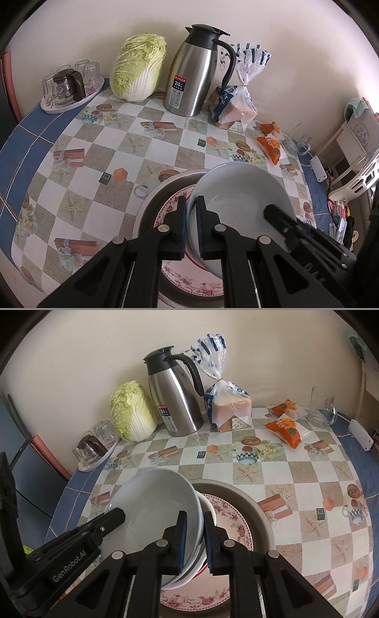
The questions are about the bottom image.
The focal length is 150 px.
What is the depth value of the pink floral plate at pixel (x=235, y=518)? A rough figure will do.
20 cm.

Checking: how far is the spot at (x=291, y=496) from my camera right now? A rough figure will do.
24 cm.

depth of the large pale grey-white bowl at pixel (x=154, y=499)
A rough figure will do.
15 cm.

